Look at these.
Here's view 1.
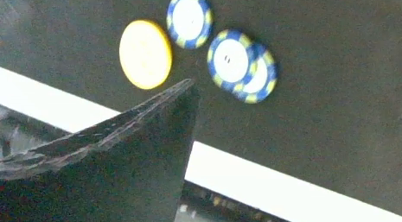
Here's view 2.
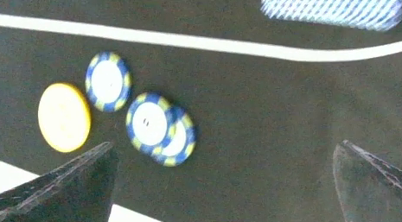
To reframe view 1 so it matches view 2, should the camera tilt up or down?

up

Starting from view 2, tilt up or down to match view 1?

down

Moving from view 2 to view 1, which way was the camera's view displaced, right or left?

left

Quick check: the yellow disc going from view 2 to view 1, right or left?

right

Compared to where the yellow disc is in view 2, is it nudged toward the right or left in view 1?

right

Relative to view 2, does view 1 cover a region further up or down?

down

